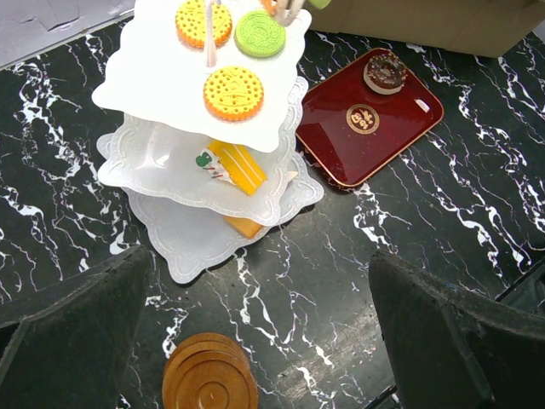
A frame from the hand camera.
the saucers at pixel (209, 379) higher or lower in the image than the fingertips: lower
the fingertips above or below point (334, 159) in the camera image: below
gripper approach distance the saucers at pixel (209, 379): 4.1 cm
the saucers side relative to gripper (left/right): left
